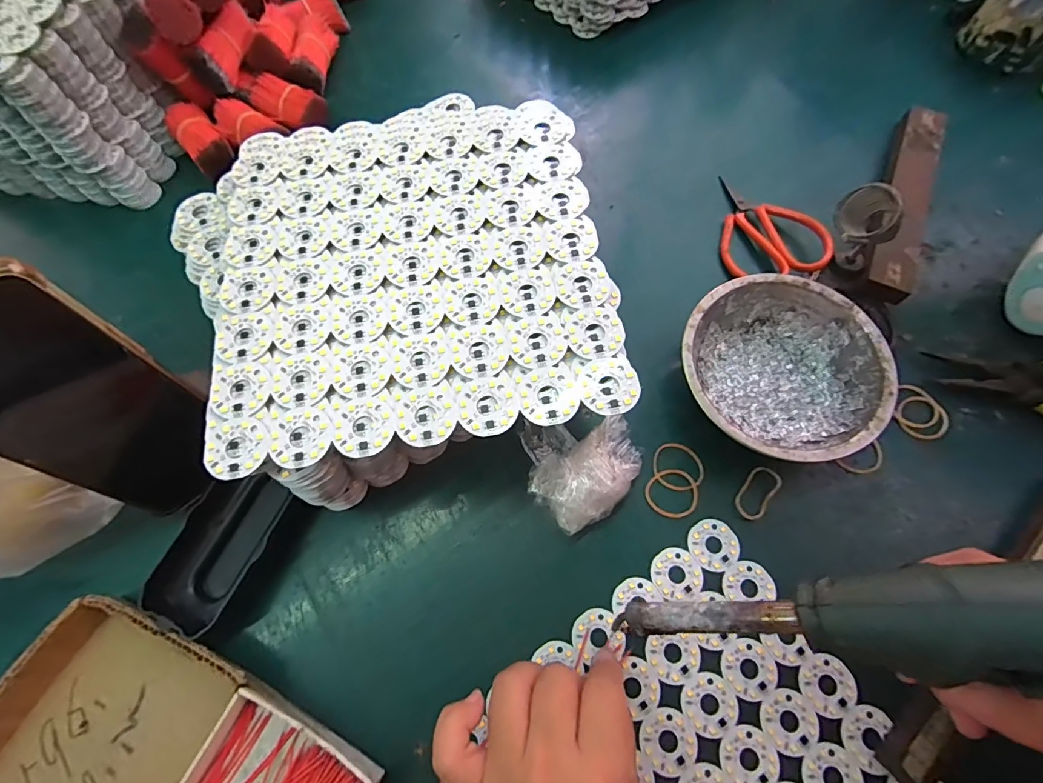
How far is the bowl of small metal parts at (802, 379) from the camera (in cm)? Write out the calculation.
Edges: (682, 368), (897, 368)
True size ≈ 14.2 cm
Size in the image = 897 - 682 = 215 px
Focal length ≈ 460 px
Distance = focal length · true size / size in the image = 460 · 14.2 / 215 = 30.4 cm
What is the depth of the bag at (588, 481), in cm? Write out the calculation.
Edges: (529, 473), (639, 473)
True size ≈ 7.1 cm
Size in the image = 639 - 529 = 110 px
Distance = focal length · true size / size in the image = 460 · 7.1 / 110 = 29.7 cm
